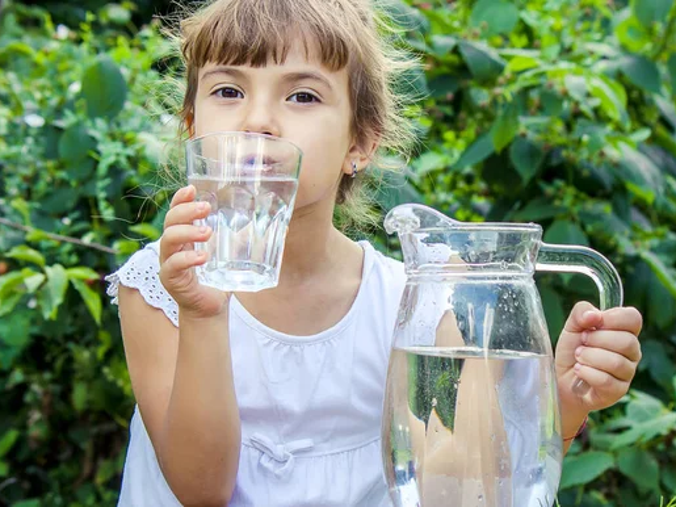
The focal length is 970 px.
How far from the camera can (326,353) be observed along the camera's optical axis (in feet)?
5.34

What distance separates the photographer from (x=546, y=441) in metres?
1.01

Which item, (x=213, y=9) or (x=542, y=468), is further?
(x=213, y=9)

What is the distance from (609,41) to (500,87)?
417 millimetres

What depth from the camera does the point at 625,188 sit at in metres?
2.42

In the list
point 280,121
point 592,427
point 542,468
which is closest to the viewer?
point 542,468

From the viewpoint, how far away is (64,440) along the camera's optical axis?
2669mm

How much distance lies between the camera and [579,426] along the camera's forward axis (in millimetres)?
1307

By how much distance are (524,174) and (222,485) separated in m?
1.19

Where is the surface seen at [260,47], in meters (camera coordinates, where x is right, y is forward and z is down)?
(-0.11, 1.39, -0.29)

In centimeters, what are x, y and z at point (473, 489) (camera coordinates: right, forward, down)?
(14, 98, 24)

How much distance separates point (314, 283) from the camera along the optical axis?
1.69 m

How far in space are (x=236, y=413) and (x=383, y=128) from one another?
67 centimetres

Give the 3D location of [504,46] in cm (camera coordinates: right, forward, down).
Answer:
(47, 274, -58)

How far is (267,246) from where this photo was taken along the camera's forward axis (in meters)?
1.10

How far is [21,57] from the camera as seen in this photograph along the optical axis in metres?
2.98

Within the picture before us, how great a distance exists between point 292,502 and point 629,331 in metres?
0.59

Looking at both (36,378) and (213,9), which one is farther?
(36,378)

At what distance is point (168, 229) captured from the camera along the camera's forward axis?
3.47 feet

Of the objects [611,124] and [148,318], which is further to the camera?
[611,124]

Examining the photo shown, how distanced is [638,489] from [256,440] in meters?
1.30

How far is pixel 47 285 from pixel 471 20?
3.74 ft

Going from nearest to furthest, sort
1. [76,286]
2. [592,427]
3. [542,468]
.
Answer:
1. [542,468]
2. [76,286]
3. [592,427]
